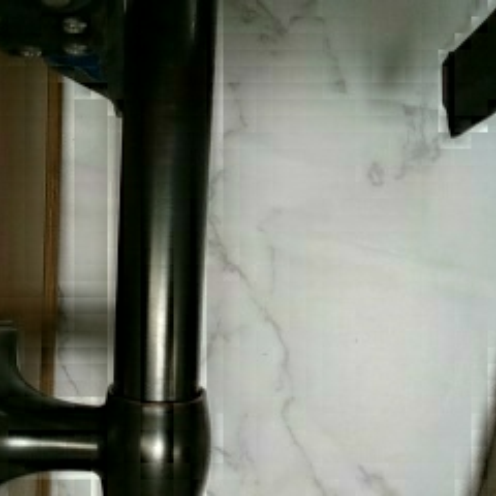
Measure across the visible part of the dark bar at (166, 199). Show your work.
Physical size ~ 2.0 cm
Endpoints: (121, 198), (205, 201)
Size in the image = sqrt((205 - 121)**2 + (201 - 198)**2) = 84 px
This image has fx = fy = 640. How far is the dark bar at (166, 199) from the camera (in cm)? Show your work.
Distance from the camera = focal length * physical size / size in the image = 640 * 2.0 / 84 = 15.2 cm
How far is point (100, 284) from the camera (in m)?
0.23
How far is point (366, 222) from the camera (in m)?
0.22
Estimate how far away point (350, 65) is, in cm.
21.6
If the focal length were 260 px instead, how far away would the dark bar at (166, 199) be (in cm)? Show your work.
Distance from the camera = focal length * physical size / size in the image = 260 * 2.0 / 84 = 6.2 cm
